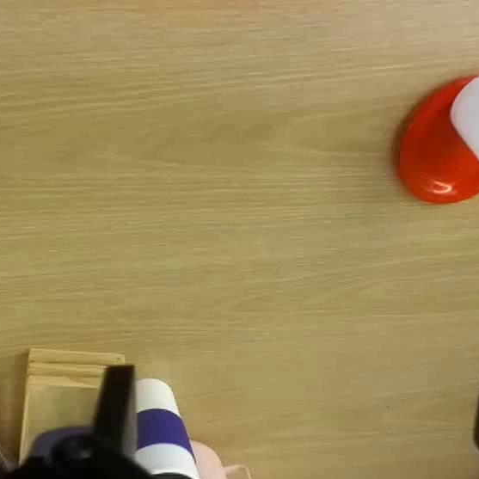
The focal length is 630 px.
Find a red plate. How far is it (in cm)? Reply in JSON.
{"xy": [444, 177], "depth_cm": 68.2}
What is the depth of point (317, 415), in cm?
87.9
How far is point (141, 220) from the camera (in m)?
0.661
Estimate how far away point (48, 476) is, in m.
0.112
